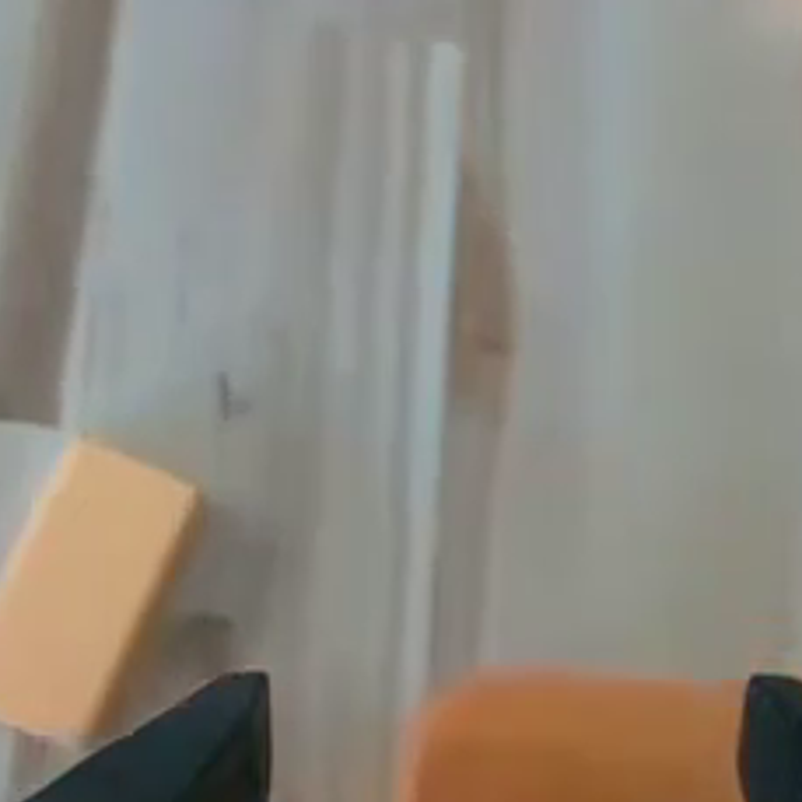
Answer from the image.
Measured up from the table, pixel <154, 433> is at 0 cm.
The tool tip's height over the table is 15 cm.
